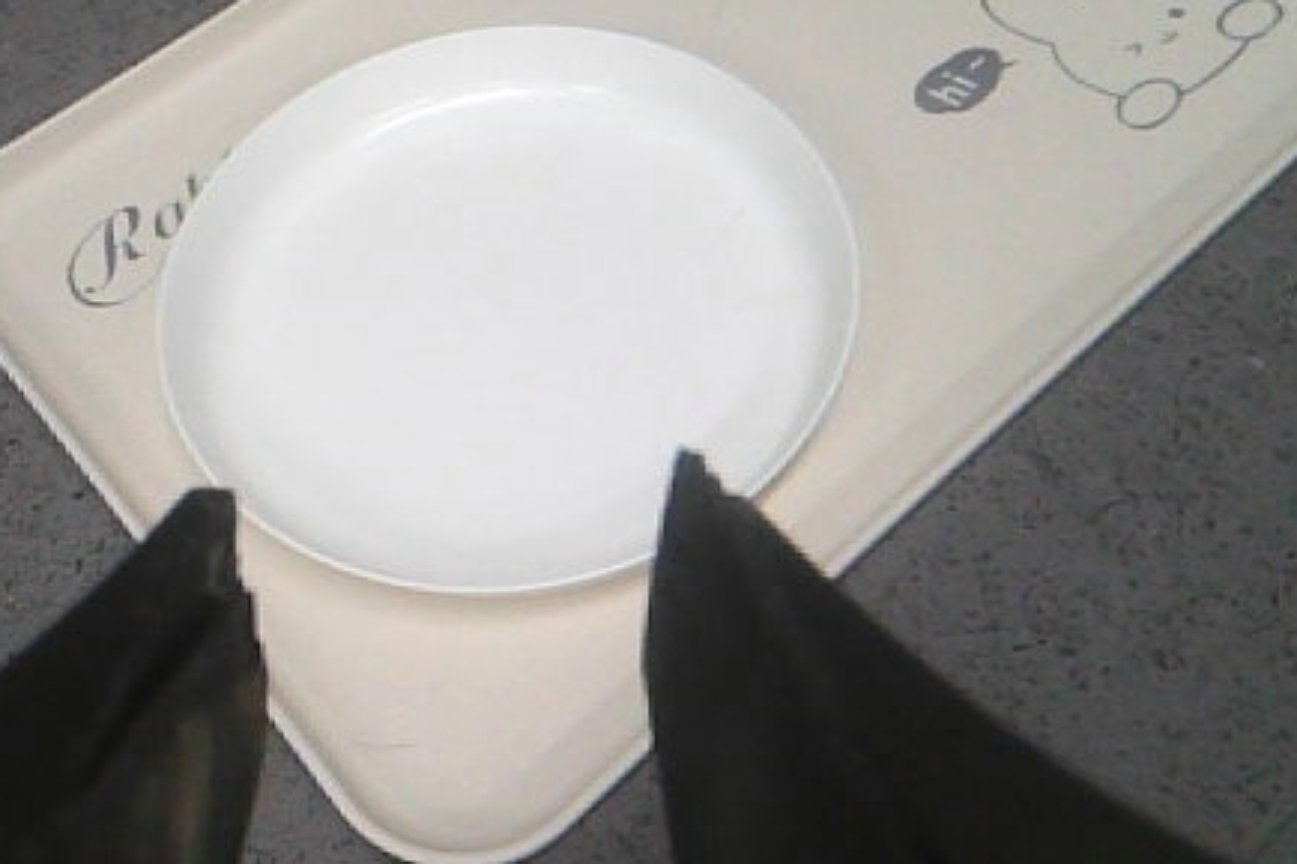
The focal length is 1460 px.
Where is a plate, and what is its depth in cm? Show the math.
Position in the image: (512, 264)
Edges: (159, 309), (856, 309)
Apparent size = 856 − 159 = 697 px
Physical size ≈ 18.2 cm
Depth = focal length × physical size ÷ apparent size = 1460 × 18.2 ÷ 697 = 38.1 cm
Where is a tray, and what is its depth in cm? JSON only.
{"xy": [1050, 37], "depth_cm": 43.4}
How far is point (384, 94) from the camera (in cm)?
44.2
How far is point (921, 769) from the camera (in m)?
0.078
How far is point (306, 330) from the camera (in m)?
0.402
